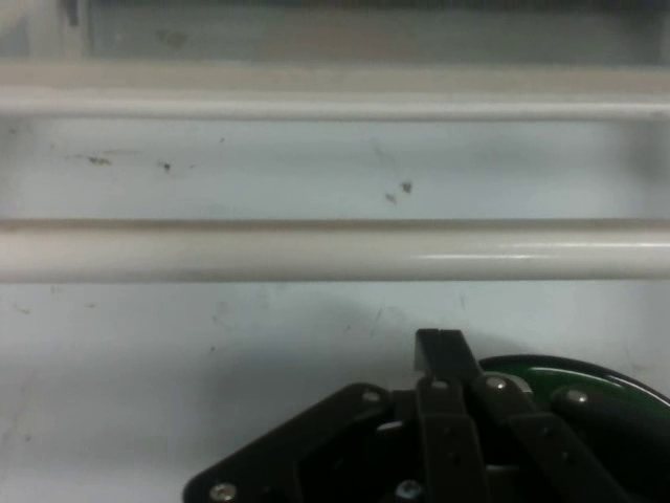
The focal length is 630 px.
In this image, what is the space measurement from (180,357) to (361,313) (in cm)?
8.9

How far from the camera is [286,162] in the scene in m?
0.36

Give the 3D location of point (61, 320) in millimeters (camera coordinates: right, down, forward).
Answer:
(-132, 33, 306)

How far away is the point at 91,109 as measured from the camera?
0.567 ft

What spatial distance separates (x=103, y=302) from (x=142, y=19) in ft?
0.66

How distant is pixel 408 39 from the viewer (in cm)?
41.3

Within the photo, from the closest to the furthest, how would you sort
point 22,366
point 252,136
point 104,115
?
point 104,115, point 22,366, point 252,136

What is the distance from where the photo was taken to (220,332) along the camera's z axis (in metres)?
0.31

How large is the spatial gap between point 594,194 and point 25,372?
307mm

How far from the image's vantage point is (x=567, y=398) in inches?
5.28

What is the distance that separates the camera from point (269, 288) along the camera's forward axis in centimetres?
31.9

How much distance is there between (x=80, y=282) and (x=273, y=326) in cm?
12.2

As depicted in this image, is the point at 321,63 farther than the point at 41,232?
Yes

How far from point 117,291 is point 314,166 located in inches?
4.96

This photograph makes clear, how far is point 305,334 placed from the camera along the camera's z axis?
308 mm

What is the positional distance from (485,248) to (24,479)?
0.708 feet

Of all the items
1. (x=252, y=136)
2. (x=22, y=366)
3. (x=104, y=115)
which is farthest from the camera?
(x=252, y=136)

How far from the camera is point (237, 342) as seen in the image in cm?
30.4

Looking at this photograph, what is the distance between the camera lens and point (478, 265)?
0.20 metres

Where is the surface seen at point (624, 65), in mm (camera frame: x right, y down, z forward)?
(184, -118, 408)

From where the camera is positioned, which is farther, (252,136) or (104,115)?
(252,136)

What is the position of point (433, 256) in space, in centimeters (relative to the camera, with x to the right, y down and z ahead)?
(3.0, 0.2, 19.6)
